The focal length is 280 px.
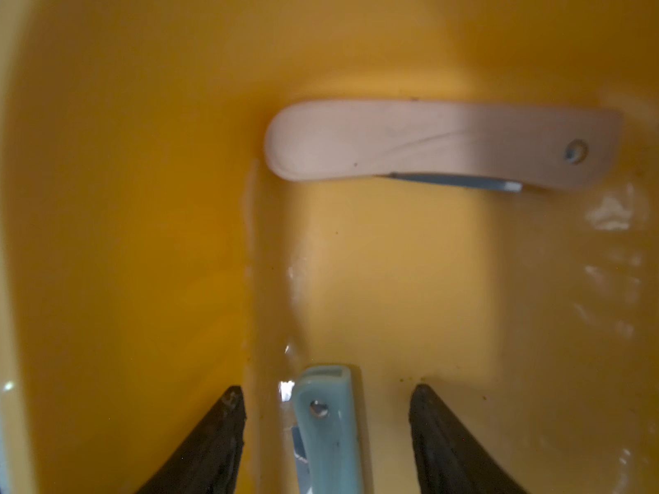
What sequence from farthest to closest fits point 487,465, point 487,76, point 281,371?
point 281,371
point 487,76
point 487,465

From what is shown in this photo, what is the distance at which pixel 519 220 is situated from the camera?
0.091 meters

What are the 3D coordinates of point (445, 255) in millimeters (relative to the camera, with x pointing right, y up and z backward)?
(39, -3, -95)

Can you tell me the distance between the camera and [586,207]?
0.089 meters

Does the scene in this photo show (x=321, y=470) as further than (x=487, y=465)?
Yes

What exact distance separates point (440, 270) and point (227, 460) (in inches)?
3.43

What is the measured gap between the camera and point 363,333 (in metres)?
0.101

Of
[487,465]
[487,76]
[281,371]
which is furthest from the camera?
[281,371]

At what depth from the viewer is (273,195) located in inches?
3.77

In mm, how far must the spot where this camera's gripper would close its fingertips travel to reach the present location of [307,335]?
22

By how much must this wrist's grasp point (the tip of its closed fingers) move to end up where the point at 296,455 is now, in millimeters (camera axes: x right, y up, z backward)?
(-11, -28, -16)

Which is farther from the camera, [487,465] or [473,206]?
[473,206]

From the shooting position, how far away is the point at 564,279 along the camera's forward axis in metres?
0.092

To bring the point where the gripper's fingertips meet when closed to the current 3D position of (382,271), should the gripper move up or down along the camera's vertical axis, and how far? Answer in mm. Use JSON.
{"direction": "up", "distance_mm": 42}

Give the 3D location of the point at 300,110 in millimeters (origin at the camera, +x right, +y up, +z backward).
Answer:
(-9, 39, -85)

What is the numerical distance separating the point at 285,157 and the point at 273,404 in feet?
0.284

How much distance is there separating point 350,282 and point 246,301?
0.039 metres

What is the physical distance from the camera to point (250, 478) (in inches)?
4.42

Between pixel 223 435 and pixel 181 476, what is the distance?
18mm

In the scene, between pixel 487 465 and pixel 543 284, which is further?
pixel 543 284

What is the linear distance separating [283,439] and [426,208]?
0.327 feet

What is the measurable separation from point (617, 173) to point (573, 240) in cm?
2.2

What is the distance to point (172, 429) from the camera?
0.077 metres

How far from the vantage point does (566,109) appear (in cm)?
8.1

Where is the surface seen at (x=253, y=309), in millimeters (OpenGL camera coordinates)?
(-28, -22, -102)

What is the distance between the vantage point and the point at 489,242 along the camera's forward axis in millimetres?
93

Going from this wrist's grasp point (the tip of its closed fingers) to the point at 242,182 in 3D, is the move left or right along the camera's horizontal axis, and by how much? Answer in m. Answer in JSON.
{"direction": "left", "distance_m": 0.027}
